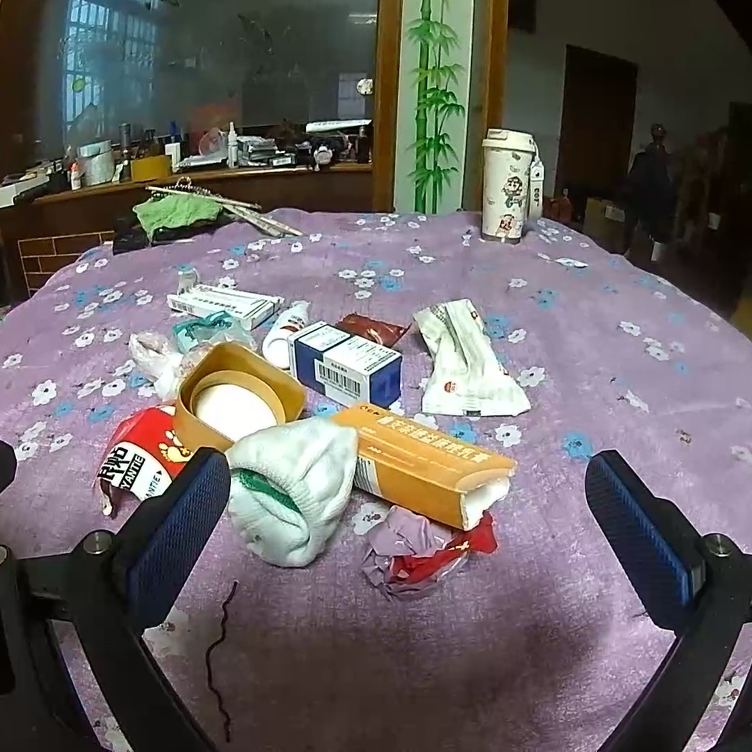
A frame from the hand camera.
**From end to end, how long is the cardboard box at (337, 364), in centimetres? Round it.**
8 centimetres

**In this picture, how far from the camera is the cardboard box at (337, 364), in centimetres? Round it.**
27 centimetres

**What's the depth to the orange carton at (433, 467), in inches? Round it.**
8 inches

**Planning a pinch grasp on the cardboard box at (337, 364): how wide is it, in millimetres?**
46 millimetres

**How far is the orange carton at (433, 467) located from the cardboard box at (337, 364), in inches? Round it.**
4 inches

